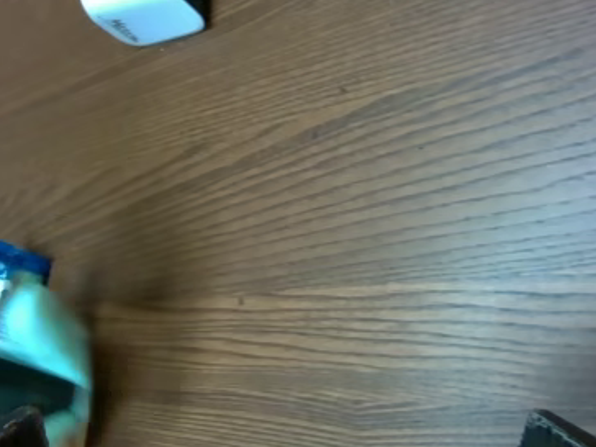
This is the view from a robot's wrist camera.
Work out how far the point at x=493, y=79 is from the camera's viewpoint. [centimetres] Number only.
32

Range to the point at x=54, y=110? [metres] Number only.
0.52

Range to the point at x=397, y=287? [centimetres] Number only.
33

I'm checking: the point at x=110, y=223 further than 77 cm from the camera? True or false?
False

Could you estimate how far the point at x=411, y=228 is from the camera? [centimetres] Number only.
33

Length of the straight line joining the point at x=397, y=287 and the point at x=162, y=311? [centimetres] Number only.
20

